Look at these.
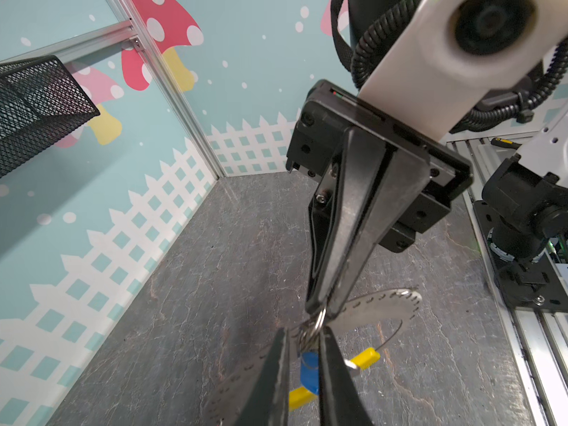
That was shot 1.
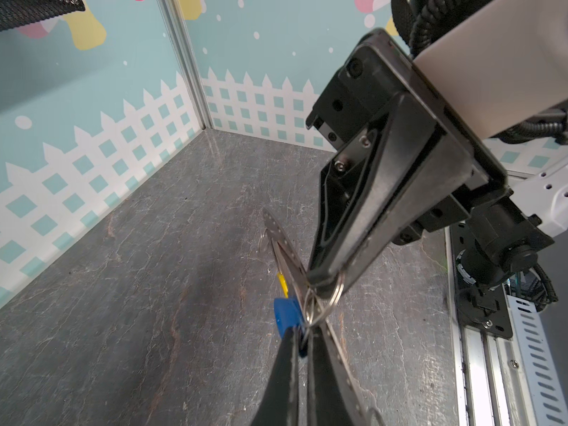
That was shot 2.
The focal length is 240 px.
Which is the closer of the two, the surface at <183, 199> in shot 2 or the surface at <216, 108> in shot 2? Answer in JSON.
{"estimate": "surface at <183, 199> in shot 2"}
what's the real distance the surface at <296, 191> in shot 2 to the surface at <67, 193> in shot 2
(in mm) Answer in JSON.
{"estimate_mm": 475}
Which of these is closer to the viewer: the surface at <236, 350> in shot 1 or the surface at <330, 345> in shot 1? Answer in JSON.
{"estimate": "surface at <330, 345> in shot 1"}
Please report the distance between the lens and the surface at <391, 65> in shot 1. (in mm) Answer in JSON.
{"estimate_mm": 101}
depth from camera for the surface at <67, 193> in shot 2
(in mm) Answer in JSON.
{"estimate_mm": 525}
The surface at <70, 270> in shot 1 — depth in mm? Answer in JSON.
{"estimate_mm": 519}
